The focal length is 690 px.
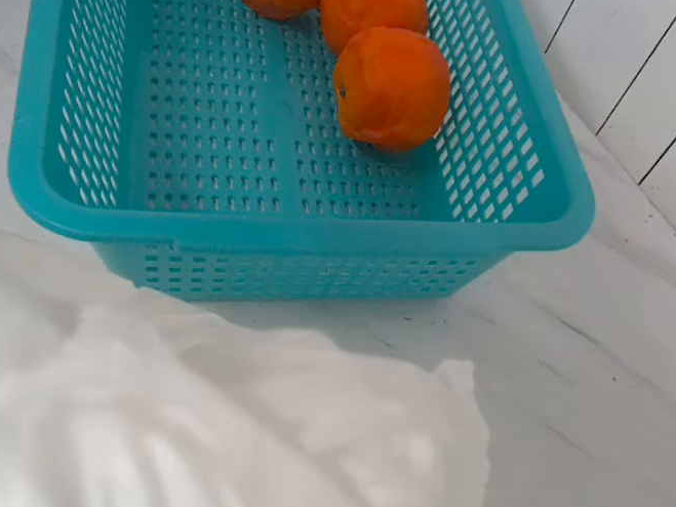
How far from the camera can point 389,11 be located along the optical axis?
0.454 m

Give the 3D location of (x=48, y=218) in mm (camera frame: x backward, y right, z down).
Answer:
(-272, -109, -12)

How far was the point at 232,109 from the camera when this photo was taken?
464 millimetres

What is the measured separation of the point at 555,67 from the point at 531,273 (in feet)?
0.686

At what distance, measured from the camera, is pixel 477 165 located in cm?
41.5

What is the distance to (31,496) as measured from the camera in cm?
5.2

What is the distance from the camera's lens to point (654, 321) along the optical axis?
43.2 cm

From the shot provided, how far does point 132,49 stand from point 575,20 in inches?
13.04

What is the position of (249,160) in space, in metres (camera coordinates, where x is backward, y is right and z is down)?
(-0.443, -0.054, -0.054)

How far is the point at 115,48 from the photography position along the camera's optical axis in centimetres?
43.5

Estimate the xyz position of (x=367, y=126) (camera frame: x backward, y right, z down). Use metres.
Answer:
(-0.431, 0.020, -0.072)

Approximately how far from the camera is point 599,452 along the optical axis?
374mm

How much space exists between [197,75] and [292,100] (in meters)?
0.065

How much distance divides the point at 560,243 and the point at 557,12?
0.297 meters

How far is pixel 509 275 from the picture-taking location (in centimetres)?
43.3

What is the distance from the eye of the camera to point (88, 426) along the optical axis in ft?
0.178
